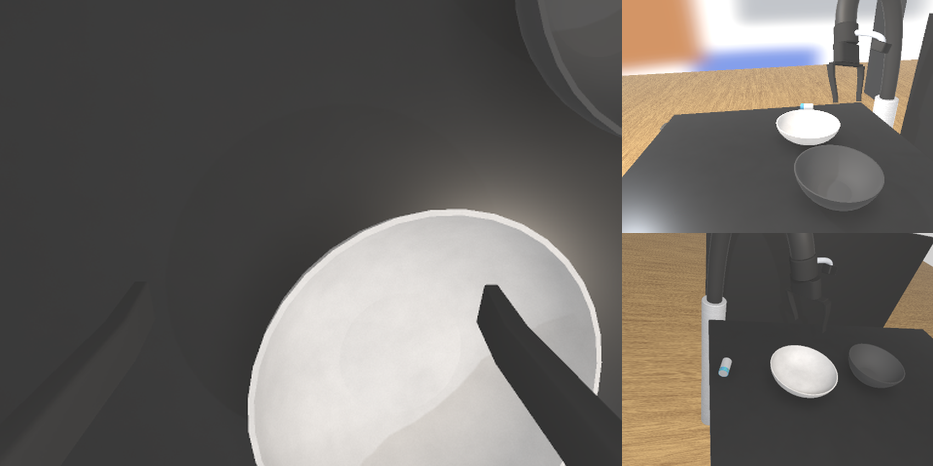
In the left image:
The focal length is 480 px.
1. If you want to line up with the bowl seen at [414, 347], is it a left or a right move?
right
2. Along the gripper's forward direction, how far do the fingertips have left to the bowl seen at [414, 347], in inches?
4.0
